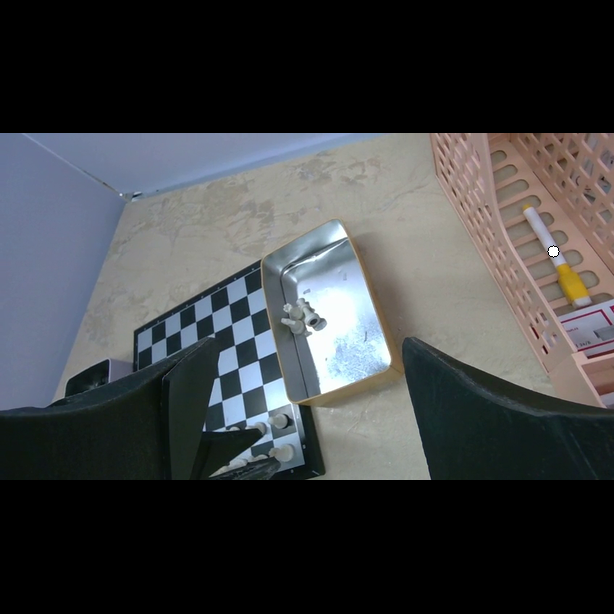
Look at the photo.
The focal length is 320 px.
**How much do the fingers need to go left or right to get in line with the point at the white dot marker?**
right 22.0 centimetres

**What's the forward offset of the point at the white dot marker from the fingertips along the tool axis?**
13.6 centimetres

